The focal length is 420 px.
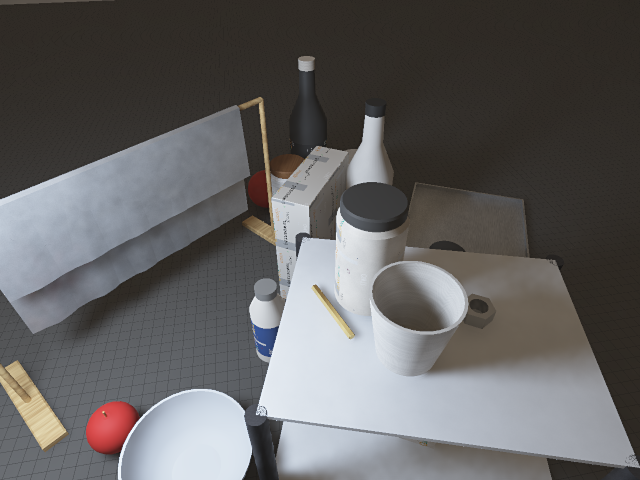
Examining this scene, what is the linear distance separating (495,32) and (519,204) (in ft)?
4.63

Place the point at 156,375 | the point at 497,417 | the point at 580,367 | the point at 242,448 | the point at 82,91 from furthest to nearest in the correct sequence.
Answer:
the point at 82,91, the point at 156,375, the point at 242,448, the point at 580,367, the point at 497,417

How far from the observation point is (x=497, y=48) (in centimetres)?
176.6

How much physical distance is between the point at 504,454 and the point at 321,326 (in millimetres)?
289

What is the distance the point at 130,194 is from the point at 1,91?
1.30 metres

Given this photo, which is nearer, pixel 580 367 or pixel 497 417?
pixel 497 417

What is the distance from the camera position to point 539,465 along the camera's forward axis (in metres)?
0.51

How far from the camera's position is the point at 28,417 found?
54.9 centimetres

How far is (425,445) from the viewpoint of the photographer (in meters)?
0.52

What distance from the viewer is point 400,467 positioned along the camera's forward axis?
0.51 metres

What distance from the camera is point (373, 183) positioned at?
428 mm

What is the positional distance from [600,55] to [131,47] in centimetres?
194.3

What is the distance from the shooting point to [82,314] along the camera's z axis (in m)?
0.69

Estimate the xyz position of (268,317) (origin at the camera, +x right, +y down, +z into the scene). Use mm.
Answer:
(-69, 103, 559)

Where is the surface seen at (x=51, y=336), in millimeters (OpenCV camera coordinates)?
(-423, 152, 661)

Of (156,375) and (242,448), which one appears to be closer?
(242,448)

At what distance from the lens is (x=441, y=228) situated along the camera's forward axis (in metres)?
0.86
